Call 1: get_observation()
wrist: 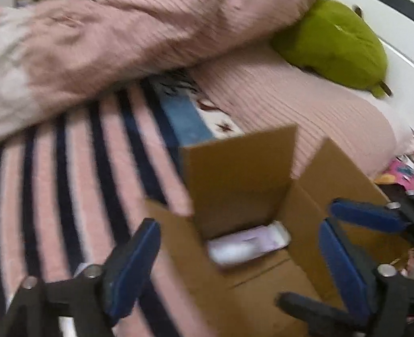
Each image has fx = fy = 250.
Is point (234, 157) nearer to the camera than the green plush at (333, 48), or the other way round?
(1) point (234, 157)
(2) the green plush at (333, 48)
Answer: 1
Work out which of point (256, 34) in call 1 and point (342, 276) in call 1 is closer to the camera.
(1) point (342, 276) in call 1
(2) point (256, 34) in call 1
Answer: 1
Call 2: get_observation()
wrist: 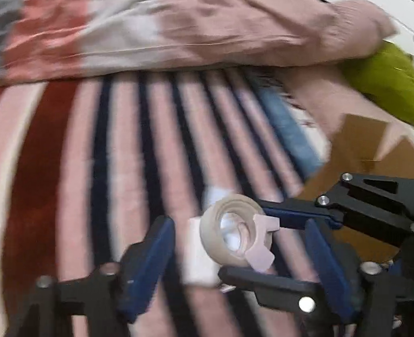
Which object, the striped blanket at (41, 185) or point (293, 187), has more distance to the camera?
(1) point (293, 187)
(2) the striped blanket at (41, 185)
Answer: 1
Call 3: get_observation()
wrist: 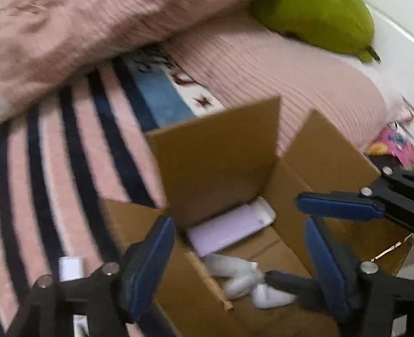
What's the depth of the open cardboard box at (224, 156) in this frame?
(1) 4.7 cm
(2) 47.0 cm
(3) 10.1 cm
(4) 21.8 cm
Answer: 4
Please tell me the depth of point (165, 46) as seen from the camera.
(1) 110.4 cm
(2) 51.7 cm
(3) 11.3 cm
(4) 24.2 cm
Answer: 2
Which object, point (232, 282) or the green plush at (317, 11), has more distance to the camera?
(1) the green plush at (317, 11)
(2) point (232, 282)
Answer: 1
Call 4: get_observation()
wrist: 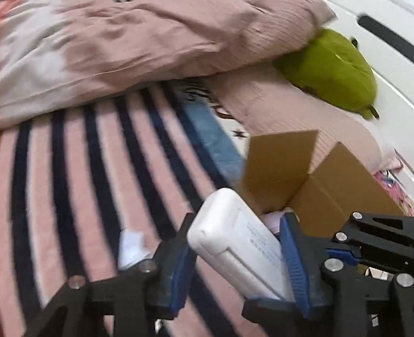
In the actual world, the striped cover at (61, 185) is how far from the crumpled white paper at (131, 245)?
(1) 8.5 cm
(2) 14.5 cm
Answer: 2
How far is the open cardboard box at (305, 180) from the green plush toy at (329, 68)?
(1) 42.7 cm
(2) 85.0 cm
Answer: 1
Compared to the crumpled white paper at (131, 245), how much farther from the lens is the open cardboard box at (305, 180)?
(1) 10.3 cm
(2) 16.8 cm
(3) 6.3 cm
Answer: 3
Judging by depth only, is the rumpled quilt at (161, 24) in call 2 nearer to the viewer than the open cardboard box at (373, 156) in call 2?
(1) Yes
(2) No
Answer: 2
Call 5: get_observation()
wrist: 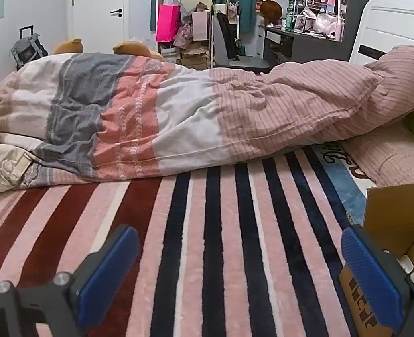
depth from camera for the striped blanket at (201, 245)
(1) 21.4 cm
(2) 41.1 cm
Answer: 2
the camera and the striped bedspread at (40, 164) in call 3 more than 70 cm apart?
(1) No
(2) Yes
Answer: 1
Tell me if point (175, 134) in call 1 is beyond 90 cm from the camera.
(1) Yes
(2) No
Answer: 2
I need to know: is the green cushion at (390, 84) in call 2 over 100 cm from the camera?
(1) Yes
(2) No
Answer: 2
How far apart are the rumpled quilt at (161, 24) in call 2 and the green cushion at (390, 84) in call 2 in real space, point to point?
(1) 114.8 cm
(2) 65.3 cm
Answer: 2
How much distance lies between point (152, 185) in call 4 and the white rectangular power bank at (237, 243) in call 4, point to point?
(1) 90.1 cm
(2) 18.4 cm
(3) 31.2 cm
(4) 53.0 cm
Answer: 3
